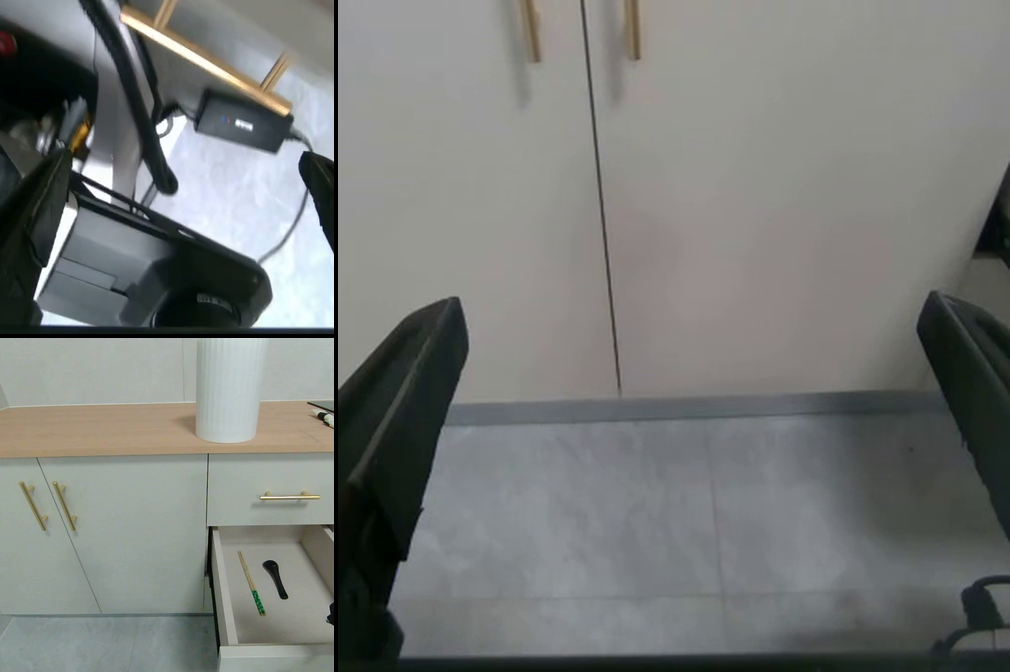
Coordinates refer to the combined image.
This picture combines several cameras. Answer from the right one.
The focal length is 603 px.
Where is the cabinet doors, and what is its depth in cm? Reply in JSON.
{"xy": [616, 169], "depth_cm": 58.8}
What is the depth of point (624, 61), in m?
0.515
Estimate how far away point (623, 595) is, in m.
0.774
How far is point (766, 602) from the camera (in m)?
0.764
